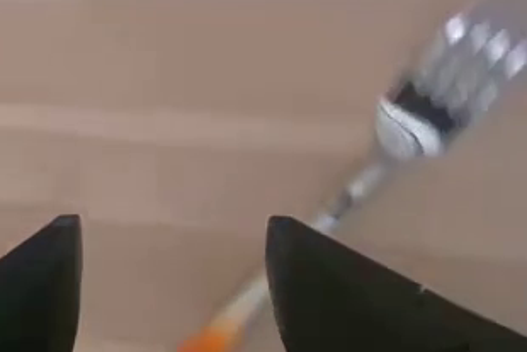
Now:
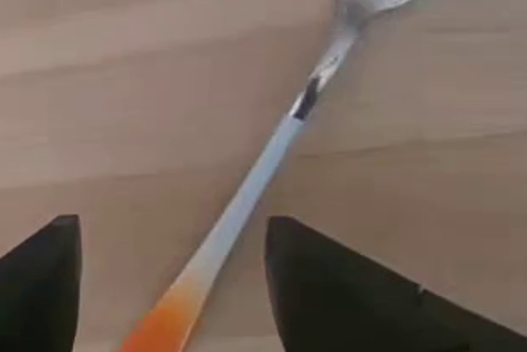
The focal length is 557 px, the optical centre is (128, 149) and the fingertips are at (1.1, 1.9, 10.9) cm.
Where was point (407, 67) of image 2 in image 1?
[415, 200]
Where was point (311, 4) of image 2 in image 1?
[354, 143]
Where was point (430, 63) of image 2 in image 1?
[432, 202]
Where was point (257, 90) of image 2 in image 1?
[306, 190]
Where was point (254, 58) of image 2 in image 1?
[308, 168]
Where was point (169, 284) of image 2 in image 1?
[214, 317]
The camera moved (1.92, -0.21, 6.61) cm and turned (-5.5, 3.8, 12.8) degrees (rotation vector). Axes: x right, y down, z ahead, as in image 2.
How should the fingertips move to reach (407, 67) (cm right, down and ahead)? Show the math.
In image 1: (415, 200)
Lens distortion: small
Without the rotation = (415, 200) rotated by (5.5, -3.8, -12.8) degrees = (368, 87)
Parallax in x = 368 - 407 = -39 px
Pixels from centre = 368 - 128 = 240 px
Depth = (focal length × move right - pixels from centre × move ahead) / parallax = (557 × 1.92 - 240 × 6.61) / (-39) = (1069.44 - 1586.4) / (-39) = -516.96 / (-39) = 13.3 cm
Right of the camera = (x - centre x) × depth / focal length = (407 - 128) × 13.3 / 557 = 6.7 cm
Down from the camera = (y - centre y) × depth / focal length = (67 - 149) × 13.3 / 557 = -2.0 cm
Offset = (right, down, depth) - fingertips = (6.7, -2.0, 13.3) - (1.1, 1.9, 10.9) = (5.6, -3.9, 2.4) cm
If I closed now, would that point be between the fingertips? no
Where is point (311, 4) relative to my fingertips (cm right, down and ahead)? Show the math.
In image 1: (354, 143)
Lens distortion: small
Without the rotation = (354, 143) rotated by (5.5, -3.8, -12.8) degrees = (302, 45)
Parallax in y = 45 - 4 = 41 px
Pixels from centre = 45 - 149 = -104 px
Depth = (focal length × move down - pixels from centre × move ahead) / parallax = (557 × (-0.21) - (-104) × 6.61) / 41 = (-116.97 - (-687.44)) / 41 = 570.47 / 41 = 13.9 cm
Right of the camera = (x - centre x) × depth / focal length = (311 - 128) × 13.9 / 557 = 4.6 cm
Down from the camera = (y - centre y) × depth / focal length = (4 - 149) × 13.9 / 557 = -3.6 cm
Offset = (right, down, depth) - fingertips = (4.6, -3.6, 13.9) - (1.1, 1.9, 10.9) = (3.5, -5.5, 3.0) cm
If I closed now, would that point be between the fingertips? no
